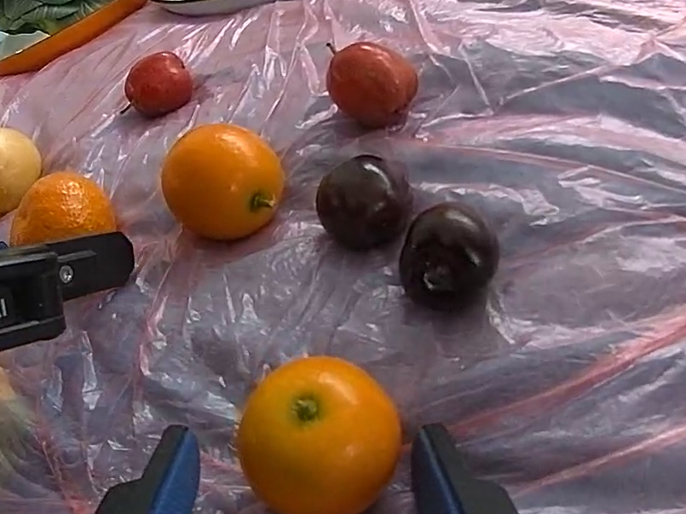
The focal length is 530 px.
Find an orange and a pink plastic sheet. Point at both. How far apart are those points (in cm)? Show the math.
Orange: at (318, 441), depth ≈ 10.1 cm
Pink plastic sheet: at (625, 72), depth ≈ 16.1 cm
Difference in the image plane ≈ 16.8 cm
Depth difference = 16.1 - 10.1 = 6.0 cm
Straight-line distance = √(difference in the image plane² + depth difference²) = √(16.8² + 6.0²) = 17.8 cm
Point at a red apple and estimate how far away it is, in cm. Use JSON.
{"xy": [157, 83], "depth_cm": 23.0}
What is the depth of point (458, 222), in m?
0.13
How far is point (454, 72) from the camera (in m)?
0.18
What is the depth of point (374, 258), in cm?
15.3
